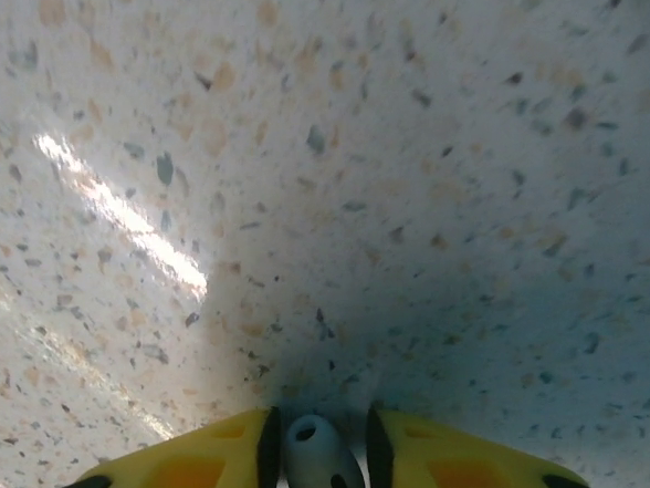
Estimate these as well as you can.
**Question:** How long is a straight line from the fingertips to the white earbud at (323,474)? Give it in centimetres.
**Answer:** 1.1

